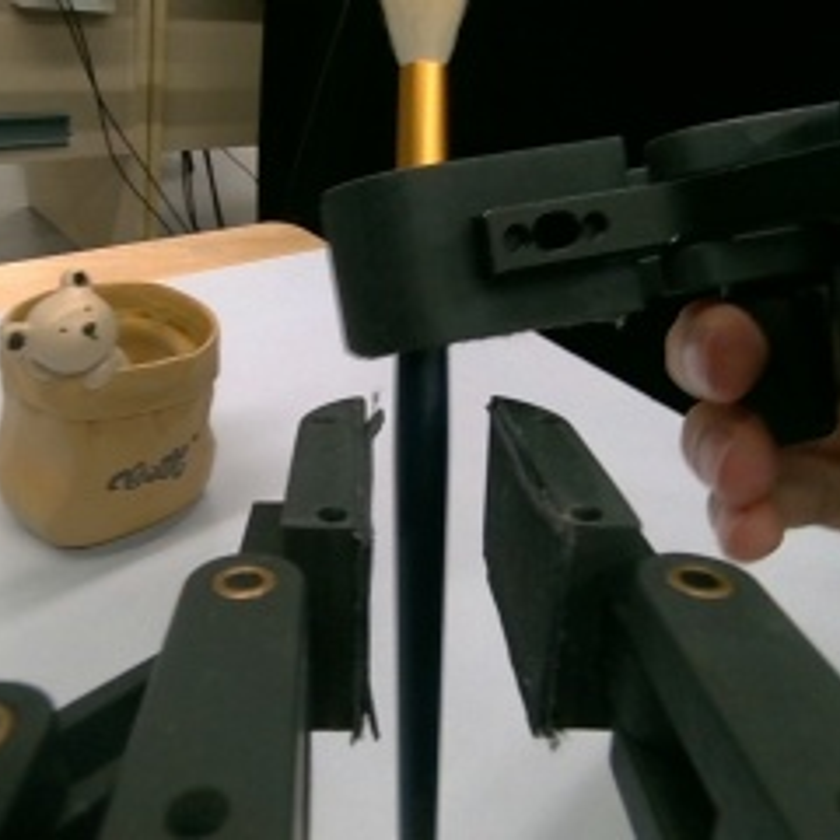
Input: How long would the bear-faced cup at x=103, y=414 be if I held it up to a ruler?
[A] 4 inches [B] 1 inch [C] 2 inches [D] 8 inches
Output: A
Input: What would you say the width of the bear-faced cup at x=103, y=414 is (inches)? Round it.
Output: 3 inches.
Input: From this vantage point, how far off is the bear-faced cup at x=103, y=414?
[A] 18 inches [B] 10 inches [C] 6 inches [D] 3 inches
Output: B
